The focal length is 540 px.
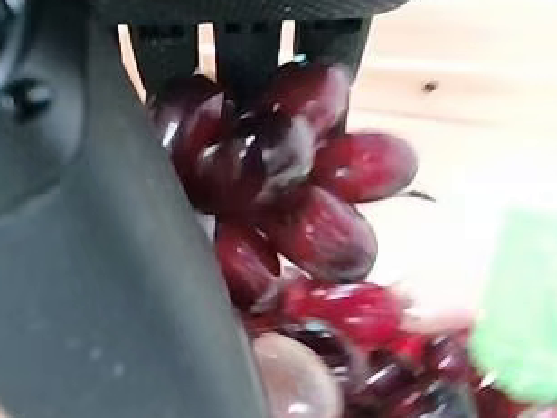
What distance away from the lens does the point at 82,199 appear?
5.2 centimetres

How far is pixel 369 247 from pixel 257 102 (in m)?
0.038

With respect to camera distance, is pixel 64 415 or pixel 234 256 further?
pixel 234 256

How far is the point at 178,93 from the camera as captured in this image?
10.9 cm

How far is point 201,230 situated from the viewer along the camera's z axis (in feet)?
0.242

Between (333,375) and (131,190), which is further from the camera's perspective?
(333,375)

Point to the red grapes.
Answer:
(320, 219)

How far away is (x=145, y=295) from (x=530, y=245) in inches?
5.81

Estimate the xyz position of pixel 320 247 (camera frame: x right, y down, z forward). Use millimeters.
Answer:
(8, 7, 114)

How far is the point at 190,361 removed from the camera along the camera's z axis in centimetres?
6.7

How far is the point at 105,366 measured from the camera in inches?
2.42

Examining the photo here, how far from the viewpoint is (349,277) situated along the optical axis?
12.0 centimetres

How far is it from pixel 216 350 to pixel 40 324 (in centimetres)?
2.3

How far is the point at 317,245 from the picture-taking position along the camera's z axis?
11.4 centimetres

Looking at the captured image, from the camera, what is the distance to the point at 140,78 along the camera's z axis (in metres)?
0.113

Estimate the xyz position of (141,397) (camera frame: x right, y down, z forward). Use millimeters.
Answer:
(-16, 23, 65)

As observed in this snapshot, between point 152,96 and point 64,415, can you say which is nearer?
point 64,415
